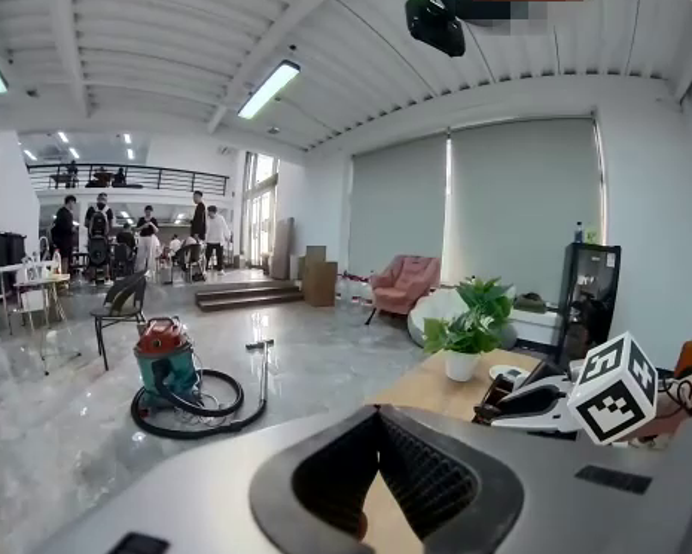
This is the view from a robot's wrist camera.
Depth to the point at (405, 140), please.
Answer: 296.7 centimeters.
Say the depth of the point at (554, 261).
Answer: 174.4 centimeters.
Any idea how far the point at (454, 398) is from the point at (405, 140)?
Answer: 343.3 centimeters.
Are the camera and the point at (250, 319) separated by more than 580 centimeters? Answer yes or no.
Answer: No.
